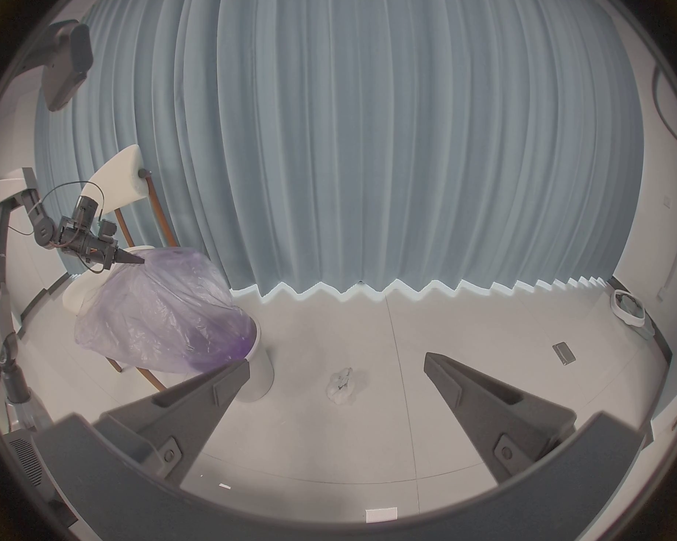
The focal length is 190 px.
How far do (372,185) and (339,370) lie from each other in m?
0.687

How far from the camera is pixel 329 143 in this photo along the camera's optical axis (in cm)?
58.1

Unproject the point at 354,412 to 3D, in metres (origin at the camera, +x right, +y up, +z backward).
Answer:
(0.049, -0.427, -0.492)

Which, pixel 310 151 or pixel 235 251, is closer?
pixel 310 151

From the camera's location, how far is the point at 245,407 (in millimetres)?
495

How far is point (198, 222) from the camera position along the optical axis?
2.379 feet

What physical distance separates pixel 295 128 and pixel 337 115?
6.65 inches

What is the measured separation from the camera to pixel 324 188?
27.35 inches

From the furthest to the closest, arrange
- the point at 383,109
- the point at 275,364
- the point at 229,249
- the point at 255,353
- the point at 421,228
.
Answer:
1. the point at 229,249
2. the point at 421,228
3. the point at 275,364
4. the point at 383,109
5. the point at 255,353

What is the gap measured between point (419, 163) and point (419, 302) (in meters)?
0.621

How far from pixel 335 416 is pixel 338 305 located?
49.2cm

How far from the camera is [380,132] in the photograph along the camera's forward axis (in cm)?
55.7

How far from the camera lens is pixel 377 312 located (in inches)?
33.16

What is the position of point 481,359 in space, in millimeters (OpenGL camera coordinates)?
(548, -342, -582)

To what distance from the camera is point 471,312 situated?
0.787 m

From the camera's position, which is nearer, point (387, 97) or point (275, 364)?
point (387, 97)

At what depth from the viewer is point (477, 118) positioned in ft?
1.620

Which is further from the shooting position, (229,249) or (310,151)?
(229,249)

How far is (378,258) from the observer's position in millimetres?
818

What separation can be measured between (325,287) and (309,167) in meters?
0.594

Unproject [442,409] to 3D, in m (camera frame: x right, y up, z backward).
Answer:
(0.322, -0.433, -0.464)

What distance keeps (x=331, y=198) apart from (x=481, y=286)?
3.004 feet

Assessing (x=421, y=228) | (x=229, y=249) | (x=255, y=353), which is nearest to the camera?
(x=255, y=353)
